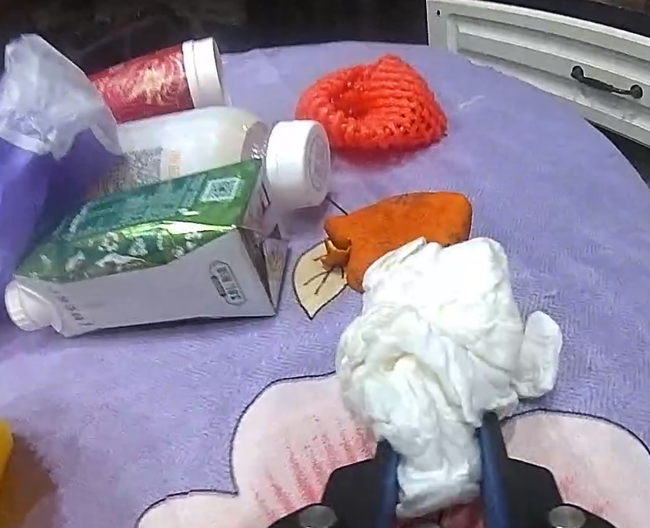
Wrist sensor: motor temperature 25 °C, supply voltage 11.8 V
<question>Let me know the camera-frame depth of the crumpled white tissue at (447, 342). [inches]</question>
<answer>4.4in</answer>
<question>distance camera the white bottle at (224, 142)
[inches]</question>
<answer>7.6in</answer>
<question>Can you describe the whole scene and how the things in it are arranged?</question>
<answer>A gripper holds a crumpled white wad over a table with a purple floral cloth. Just beyond it are a wrinkled orange item and a bright red-orange mesh item, while a carton, a capped bottle and a red cylindrical container lie on their sides to the left. A white drawer with a dark handle is in the background.</answer>
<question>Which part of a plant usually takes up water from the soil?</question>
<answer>The roots</answer>
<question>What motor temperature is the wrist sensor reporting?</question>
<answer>The motor temperature is 25 °C.</answer>
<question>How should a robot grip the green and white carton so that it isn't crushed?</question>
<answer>Gently, across its sides</answer>
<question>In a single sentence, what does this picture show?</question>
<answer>It shows a gripper holding a crumpled white wad above a cloth-covered table strewn with packaging and other small items.</answer>
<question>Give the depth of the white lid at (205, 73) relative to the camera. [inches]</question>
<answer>10.1in</answer>
